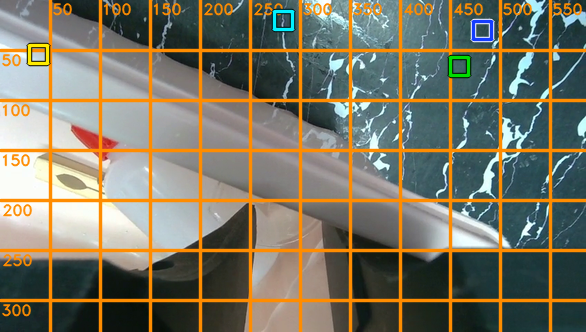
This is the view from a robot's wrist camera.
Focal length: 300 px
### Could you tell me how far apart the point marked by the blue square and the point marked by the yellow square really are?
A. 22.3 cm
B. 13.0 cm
A. 22.3 cm

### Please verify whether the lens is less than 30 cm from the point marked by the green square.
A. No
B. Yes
B. Yes

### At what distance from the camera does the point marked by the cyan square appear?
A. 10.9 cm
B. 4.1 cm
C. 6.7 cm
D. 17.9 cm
D. 17.9 cm

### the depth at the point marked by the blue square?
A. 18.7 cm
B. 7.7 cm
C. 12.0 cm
A. 18.7 cm

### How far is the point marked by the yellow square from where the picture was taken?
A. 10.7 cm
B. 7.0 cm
B. 7.0 cm

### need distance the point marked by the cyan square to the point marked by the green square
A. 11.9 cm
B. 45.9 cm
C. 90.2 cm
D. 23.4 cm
A. 11.9 cm

